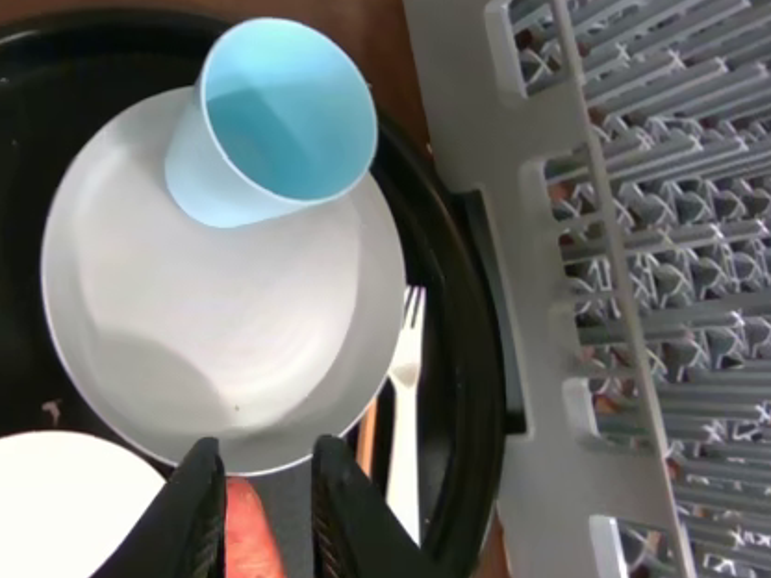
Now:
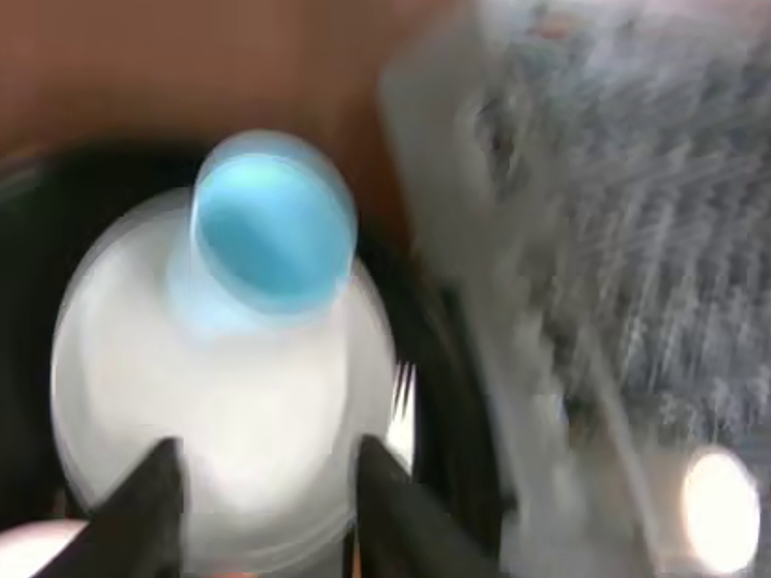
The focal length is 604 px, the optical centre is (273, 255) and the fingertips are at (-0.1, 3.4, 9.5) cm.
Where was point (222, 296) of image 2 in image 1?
[231, 180]
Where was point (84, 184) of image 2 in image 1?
[78, 56]
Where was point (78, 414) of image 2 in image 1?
[72, 316]
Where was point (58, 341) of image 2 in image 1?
[50, 225]
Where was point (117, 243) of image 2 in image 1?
[116, 124]
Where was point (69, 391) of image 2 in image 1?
[61, 291]
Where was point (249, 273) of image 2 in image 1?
[260, 159]
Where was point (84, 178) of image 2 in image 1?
[78, 50]
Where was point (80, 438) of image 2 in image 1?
[74, 332]
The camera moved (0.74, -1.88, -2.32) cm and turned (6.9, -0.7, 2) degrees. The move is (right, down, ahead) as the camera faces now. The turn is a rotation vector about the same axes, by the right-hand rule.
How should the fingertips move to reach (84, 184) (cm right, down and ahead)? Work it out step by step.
Match in image 1: (78, 56)
Lens distortion: small
With the camera's turn undone = (78, 56) rotated by (-6.9, 0.7, -2) degrees = (87, 141)
Disparity in y = 141 − 184 = -43 px
Pixels from centre = 141 − 255 = -114 px
Depth = (focal length × move down − pixels from centre × move ahead) ÷ disparity = (604 × (-1.88) − (-114) × (-2.32)) ÷ (-43) = (-1135.52 − 264.48) ÷ (-43) = -1400 ÷ (-43) = 32.6 cm
Right of the camera = (x − centre x) × depth ÷ focal length = (84 − 273) × 32.6 ÷ 604 = -10.2 cm
Down from the camera = (y − centre y) × depth ÷ focal length = (184 − 255) × 32.6 ÷ 604 = -3.8 cm
From the fingertips = (right, down, depth) − fingertips = (-10.2, -3.8, 32.6) − (-0.1, 3.4, 9.5) = (-10.1, -7.2, 23.1) cm
Between the fingers? no
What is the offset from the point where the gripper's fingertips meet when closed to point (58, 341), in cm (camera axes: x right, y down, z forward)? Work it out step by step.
Match in image 1: (50, 225)
Lens distortion: small
With the camera's turn undone = (50, 225) rotated by (-6.9, 0.7, -2) degrees = (58, 305)
Disparity in y = 305 − 341 = -36 px
Pixels from centre = 305 − 255 = 50 px
Depth = (focal length × move down − pixels from centre × move ahead) ÷ disparity = (604 × (-1.88) − 50 × (-2.32)) ÷ (-36) = (-1135.52 − (-116)) ÷ (-36) = -1019.52 ÷ (-36) = 28.3 cm
Right of the camera = (x − centre x) × depth ÷ focal length = (58 − 273) × 28.3 ÷ 604 = -10.1 cm
Down from the camera = (y − centre y) × depth ÷ focal length = (341 − 255) × 28.3 ÷ 604 = 4.0 cm
From the fingertips = (right, down, depth) − fingertips = (-10.1, 4.0, 28.3) − (-0.1, 3.4, 9.5) = (-10.0, 0.6, 18.8) cm
Between the fingers? no
